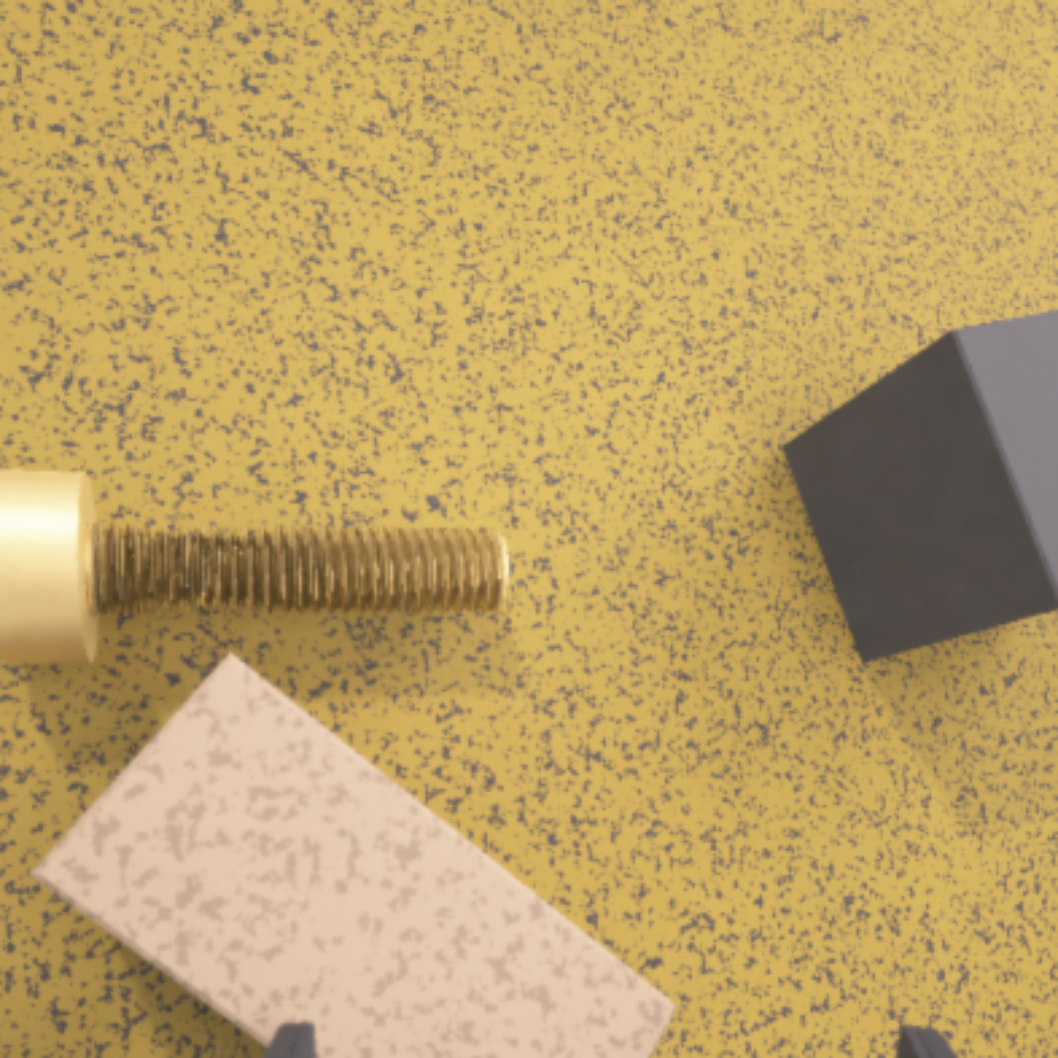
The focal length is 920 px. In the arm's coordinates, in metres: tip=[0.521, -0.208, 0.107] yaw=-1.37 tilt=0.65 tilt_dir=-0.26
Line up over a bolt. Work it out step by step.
Bolt: pixel (92, 566)
Going straight down, the gripper lands at: (553, 1012)
Offset right in the image ≈ -0.067 m
Offset up in the image ≈ 0.064 m
Image right, in the arm's axes = (cos(yaw), sin(yaw)) = (cos(-1.37), sin(-1.37)) = (0.199, -0.980)
Image up, in the arm's axes = (-sin(yaw), cos(yaw)) = (0.980, 0.199)
Move = offset right · image right + offset up · image up = -0.067 · (0.199, -0.980) + 0.064 · (0.980, 0.199) = (0.049, 0.078) m
Target = tip + move = (0.521, -0.208) + (0.049, 0.078) = (0.570, -0.130) m
Length of the move = √(0.049² + 0.078²) = 0.092 m
Lined up already (within 0.02 m)? 0.092 ≥ 0.02, so no
